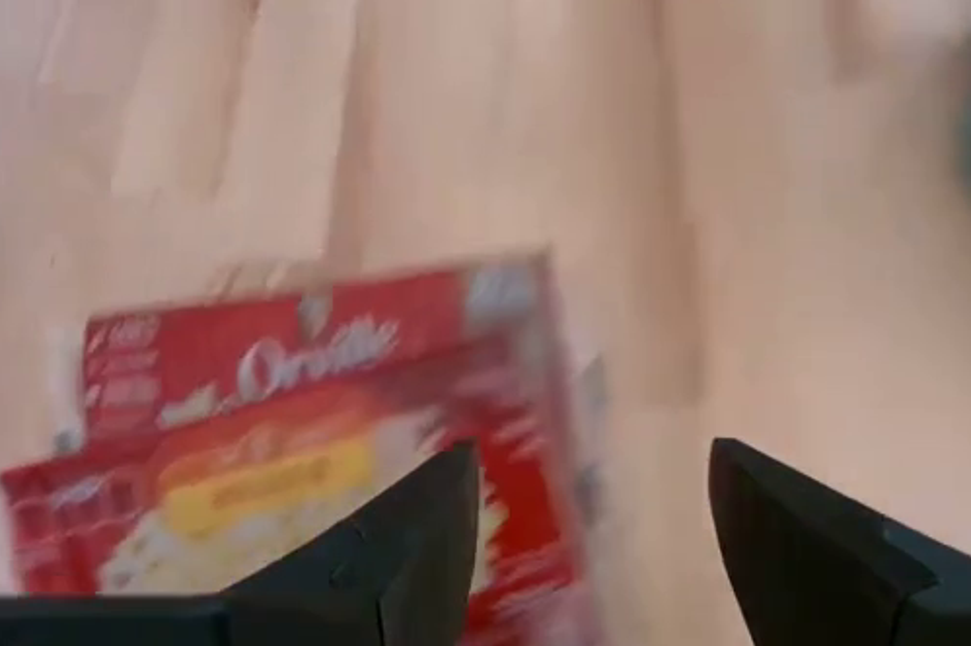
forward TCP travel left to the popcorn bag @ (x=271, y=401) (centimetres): 8.8
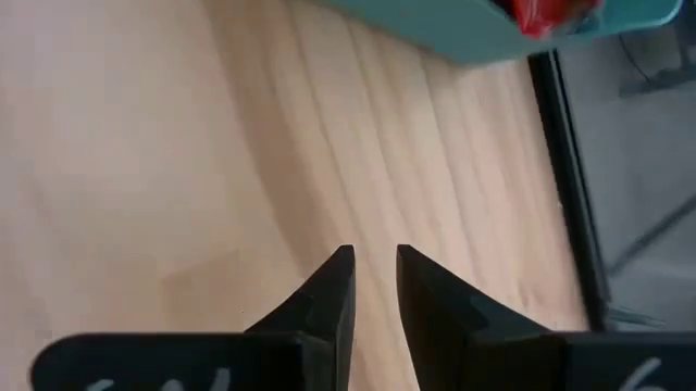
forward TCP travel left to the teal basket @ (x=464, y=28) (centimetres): 15.8
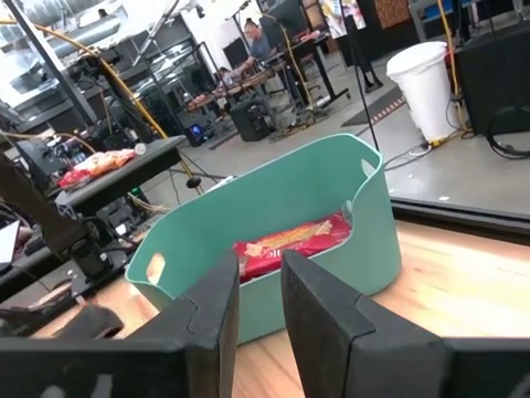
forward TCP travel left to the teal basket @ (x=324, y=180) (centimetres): 34.6
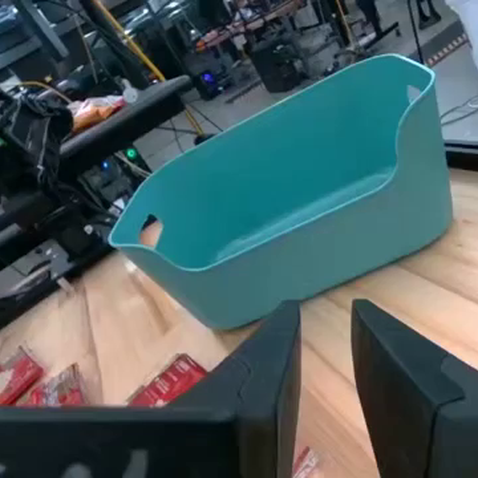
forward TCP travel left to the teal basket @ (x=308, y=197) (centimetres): 38.0
